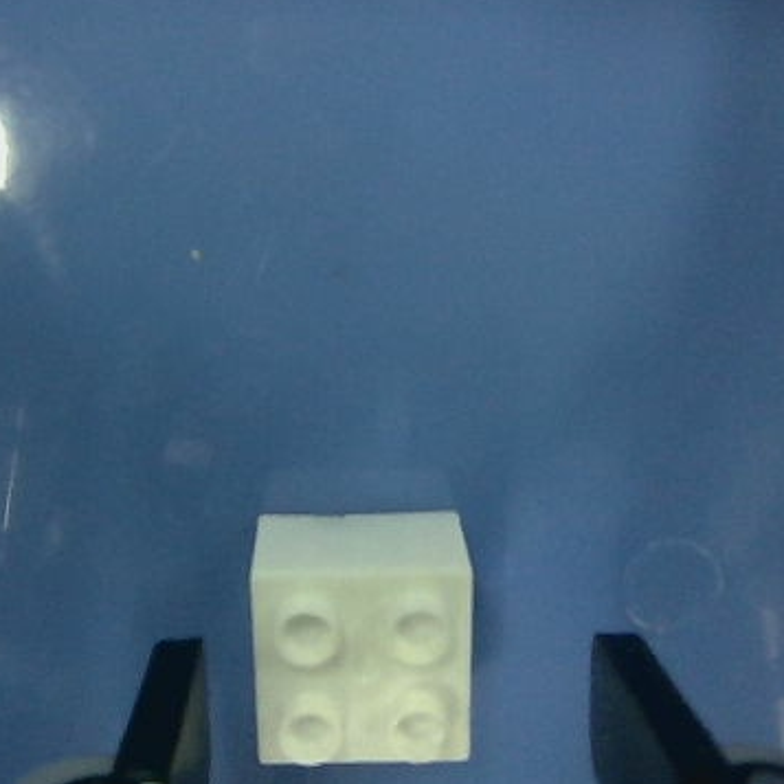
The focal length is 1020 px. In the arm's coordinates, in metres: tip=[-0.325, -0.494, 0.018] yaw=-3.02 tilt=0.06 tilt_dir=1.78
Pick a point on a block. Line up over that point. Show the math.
Block: at (359, 640)
Where the gripper would land: (391, 667)
Gap right in the picture ≈ -0.005 m
Gap up in the picture ≈ 0.005 m
Picture right, in the arm's axes = (cos(yaw), sin(yaw)) = (cos(-3.02), sin(-3.02)) = (-0.993, -0.121)
Picture up, in the arm's axes = (-sin(yaw), cos(yaw)) = (0.121, -0.993)
Move = gap right × picture right + gap up × picture up = -0.005 × (-0.993, -0.121) + 0.005 × (0.121, -0.993) = (0.006, -0.004) m
Target = tip + move = (-0.325, -0.494) + (0.006, -0.004) = (-0.319, -0.498) m
Length of the move = √(0.006² + (-0.004)²) = 0.007 m
Lined up before the move (within 0.02 m)? 0.007 < 0.02, so yes
